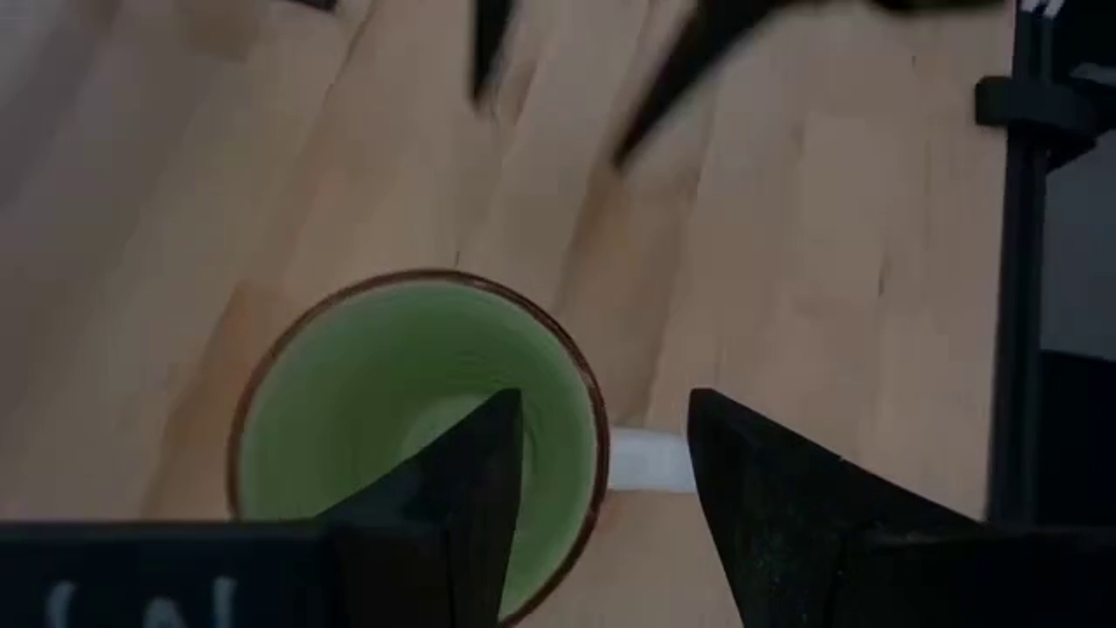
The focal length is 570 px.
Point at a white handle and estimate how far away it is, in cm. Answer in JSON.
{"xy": [649, 456], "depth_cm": 23.6}
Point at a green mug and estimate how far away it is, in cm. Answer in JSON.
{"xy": [424, 339], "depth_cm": 14.8}
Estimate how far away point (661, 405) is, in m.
0.24
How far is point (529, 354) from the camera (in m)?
0.14
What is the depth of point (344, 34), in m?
0.28
